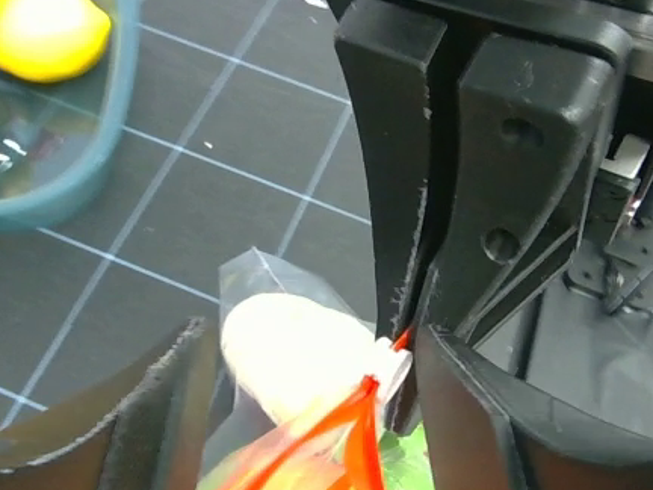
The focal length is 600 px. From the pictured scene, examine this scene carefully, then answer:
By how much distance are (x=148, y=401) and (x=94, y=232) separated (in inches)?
14.18

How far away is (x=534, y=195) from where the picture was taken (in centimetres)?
11.5

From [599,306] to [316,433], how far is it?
0.349 metres

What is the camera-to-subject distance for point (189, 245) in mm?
430

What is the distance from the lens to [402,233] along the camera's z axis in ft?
0.475

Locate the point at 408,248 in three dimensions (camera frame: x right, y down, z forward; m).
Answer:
(0.020, 0.001, 0.145)

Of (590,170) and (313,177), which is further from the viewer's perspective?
(313,177)

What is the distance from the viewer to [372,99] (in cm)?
12.3

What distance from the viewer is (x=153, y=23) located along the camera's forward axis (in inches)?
20.76

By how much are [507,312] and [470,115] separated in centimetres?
8.8

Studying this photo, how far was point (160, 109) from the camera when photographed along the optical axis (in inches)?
19.07

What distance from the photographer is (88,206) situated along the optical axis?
0.435 metres

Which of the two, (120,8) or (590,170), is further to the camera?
(120,8)

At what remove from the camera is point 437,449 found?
12.4 centimetres

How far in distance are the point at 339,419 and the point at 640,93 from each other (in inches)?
4.11

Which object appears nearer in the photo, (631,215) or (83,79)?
(631,215)

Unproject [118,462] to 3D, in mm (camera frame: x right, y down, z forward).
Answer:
(-28, 30, 80)

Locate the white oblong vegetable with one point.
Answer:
(289, 350)
